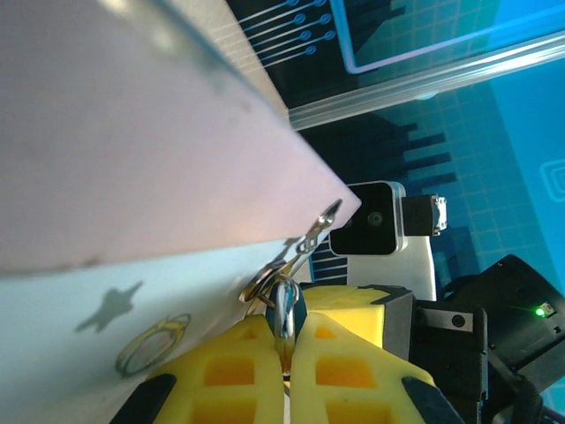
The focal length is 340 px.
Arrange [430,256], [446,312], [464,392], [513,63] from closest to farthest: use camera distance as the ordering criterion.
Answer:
[464,392], [446,312], [430,256], [513,63]

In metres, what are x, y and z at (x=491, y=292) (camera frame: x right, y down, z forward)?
(0.134, 0.052, 0.218)

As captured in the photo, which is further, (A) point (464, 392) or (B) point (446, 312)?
(B) point (446, 312)

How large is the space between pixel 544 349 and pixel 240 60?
1.529 feet

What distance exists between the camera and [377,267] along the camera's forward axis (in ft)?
0.659

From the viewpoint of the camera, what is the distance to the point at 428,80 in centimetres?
70.0

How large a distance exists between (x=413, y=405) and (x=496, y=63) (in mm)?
798

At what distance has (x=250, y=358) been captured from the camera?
0.070m

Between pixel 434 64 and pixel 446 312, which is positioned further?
pixel 434 64

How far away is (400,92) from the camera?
71.9 centimetres

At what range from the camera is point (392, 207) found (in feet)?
0.618

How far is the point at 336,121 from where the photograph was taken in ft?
2.532

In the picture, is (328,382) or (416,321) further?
(416,321)

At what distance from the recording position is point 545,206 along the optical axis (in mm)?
599

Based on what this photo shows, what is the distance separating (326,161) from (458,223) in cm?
29.4

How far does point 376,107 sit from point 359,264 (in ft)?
2.004

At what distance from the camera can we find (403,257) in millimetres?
196

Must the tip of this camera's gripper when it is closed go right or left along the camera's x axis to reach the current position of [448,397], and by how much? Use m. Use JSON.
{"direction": "right", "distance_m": 0.072}

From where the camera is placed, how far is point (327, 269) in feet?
2.266

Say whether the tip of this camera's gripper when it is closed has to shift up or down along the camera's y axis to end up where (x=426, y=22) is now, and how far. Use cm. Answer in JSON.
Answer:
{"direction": "up", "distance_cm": 35.9}

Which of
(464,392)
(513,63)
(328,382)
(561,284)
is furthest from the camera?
(513,63)

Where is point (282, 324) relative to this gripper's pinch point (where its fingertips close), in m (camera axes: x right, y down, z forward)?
(-0.001, -0.009, -0.017)

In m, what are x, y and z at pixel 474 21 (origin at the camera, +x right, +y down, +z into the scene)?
(0.335, -0.331, 0.593)

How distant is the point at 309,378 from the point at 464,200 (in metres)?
0.676

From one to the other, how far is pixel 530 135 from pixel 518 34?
7.44 inches

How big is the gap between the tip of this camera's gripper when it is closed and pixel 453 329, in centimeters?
11.2

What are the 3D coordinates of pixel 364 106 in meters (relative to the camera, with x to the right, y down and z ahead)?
(0.177, -0.227, 0.741)
